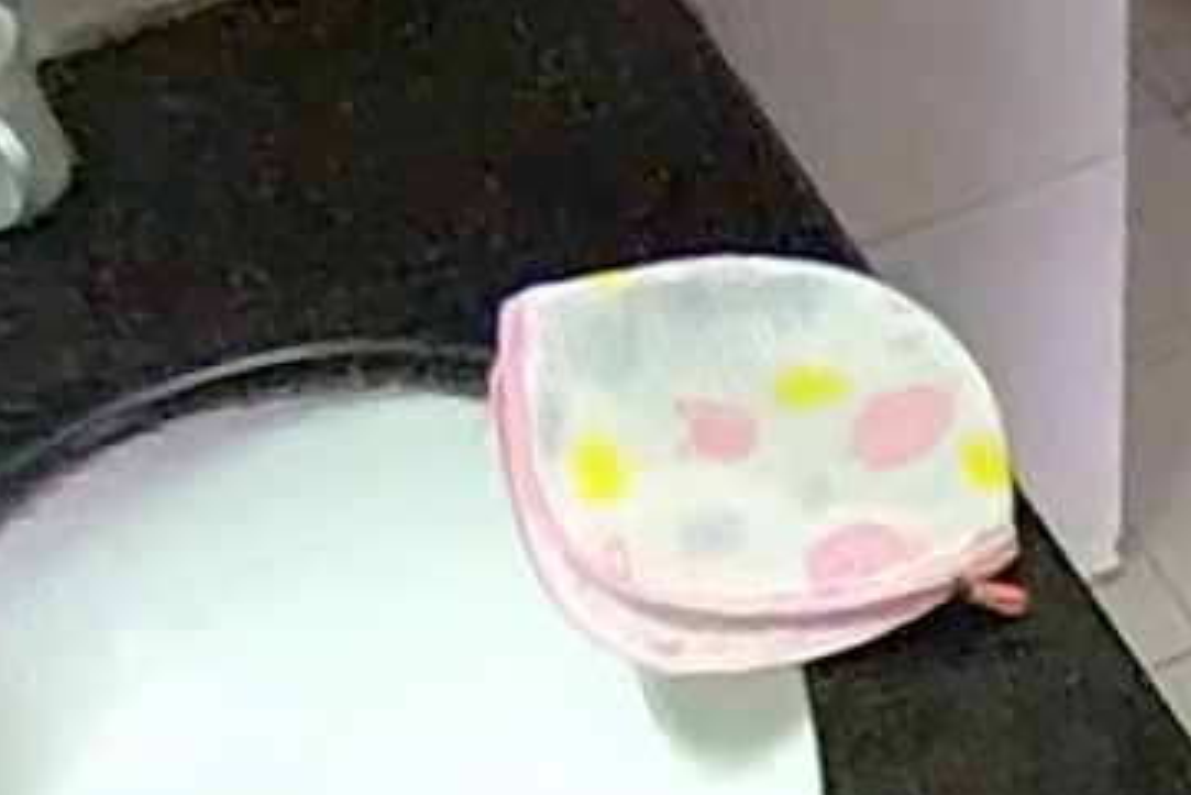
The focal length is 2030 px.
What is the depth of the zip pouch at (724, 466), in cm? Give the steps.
Edge pixels: (503, 466), (1014, 466)
Physical size ≈ 19.2 cm
Size in pixels = 1014 - 503 = 511 px
Depth = focal length × physical size / size in pixels = 2030 × 19.2 / 511 = 76.3 cm
